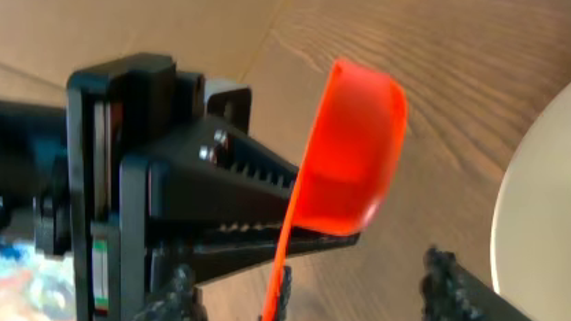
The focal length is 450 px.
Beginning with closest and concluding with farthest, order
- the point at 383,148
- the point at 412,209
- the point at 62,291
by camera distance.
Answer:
the point at 383,148 → the point at 412,209 → the point at 62,291

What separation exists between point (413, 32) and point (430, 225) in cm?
21.9

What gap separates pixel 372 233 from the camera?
16.44 inches

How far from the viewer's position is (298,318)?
1.544 feet

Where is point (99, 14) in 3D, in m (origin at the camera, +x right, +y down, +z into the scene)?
(-0.320, -0.252, 0.762)

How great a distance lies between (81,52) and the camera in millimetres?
781

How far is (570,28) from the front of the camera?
1.022 ft

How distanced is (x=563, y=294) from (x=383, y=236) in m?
0.215

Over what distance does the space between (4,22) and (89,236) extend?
0.751 metres

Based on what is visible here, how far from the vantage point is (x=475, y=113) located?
0.362m

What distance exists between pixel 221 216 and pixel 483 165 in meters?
0.258

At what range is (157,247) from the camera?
147mm

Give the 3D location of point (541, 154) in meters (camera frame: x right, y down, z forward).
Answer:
(0.116, -0.003, 0.198)

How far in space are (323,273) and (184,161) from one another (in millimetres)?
343

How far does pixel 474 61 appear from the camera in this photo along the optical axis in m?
0.380

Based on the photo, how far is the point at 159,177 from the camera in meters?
0.137

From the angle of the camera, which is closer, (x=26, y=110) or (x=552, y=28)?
(x=26, y=110)

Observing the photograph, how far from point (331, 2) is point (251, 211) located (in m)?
0.579

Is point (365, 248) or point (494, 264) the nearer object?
point (494, 264)

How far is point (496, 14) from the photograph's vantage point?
1.234 ft

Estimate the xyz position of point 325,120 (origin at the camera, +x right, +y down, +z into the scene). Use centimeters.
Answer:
(1.2, -1.2, 13.0)

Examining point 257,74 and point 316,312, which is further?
point 257,74

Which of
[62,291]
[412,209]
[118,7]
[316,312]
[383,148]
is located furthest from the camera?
[62,291]
